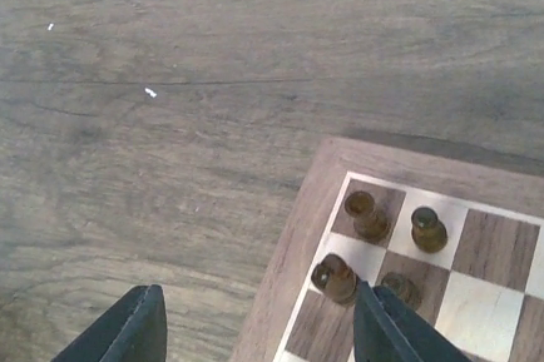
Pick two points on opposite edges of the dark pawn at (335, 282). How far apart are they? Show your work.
Actual size ≈ 1.6 cm
Opposite edges: (324, 295), (350, 267)
Size in the image = √((350 − 324)² + (295 − 267)²) = 38 px
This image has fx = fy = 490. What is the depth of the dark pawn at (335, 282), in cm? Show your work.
Depth = focal length × actual size ÷ size in the image = 490 × 1.6 ÷ 38 = 20.6 cm
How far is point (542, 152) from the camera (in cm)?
25.1
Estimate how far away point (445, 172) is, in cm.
24.0
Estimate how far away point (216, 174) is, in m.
0.327
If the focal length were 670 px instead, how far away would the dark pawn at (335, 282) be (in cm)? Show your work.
Depth = focal length × actual size ÷ size in the image = 670 × 1.6 ÷ 38 = 28.2 cm
